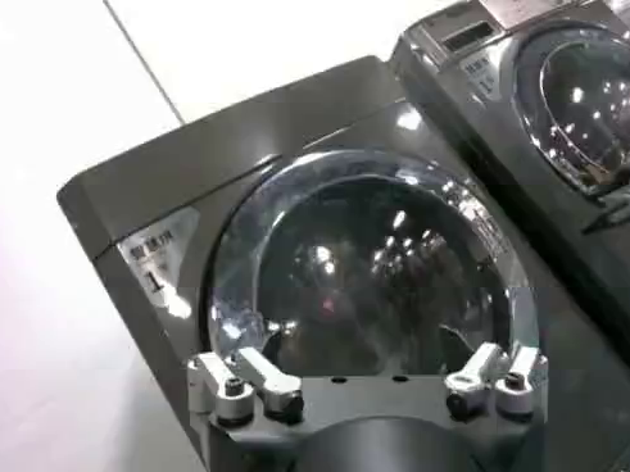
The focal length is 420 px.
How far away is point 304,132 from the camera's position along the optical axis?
0.756 m

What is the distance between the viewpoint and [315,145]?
749 mm

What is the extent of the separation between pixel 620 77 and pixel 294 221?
929 mm

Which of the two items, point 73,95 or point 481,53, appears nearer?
point 481,53

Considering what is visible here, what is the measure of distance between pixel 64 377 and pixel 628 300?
134.7 centimetres

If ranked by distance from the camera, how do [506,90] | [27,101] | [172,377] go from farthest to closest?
1. [27,101]
2. [506,90]
3. [172,377]

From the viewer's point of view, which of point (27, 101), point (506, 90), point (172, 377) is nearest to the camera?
point (172, 377)

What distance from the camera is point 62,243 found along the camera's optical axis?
1.312 meters

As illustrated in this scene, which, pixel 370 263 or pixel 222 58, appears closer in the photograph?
pixel 370 263

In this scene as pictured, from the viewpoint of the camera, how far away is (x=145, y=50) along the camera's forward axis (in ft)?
5.351

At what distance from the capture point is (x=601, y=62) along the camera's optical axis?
1001 millimetres

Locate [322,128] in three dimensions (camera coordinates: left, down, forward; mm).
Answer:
(-15, -193, 765)

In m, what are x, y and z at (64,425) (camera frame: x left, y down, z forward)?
(0.649, 0.493, 1.136)

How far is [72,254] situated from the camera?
1.304 m

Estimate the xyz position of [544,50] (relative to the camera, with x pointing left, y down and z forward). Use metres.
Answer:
(-0.543, -0.438, 0.961)

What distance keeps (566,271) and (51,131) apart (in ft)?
5.103

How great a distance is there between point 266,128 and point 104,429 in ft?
3.057

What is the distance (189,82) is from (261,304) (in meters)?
1.241

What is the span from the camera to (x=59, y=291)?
1.259m

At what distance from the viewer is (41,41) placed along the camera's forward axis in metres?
1.568

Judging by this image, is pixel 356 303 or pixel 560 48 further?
pixel 560 48

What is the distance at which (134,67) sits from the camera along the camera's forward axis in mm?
1597

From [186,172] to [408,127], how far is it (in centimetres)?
41.3
